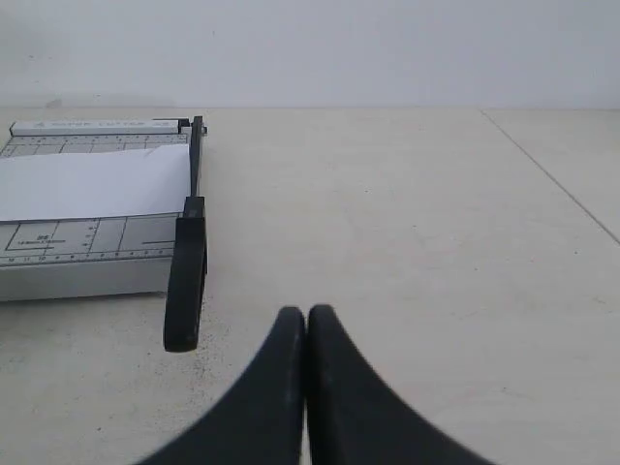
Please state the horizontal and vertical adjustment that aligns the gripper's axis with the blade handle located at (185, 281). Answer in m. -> Left: 0.070 m, then down: 0.063 m
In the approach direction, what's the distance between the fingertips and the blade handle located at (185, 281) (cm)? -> 14.6 cm
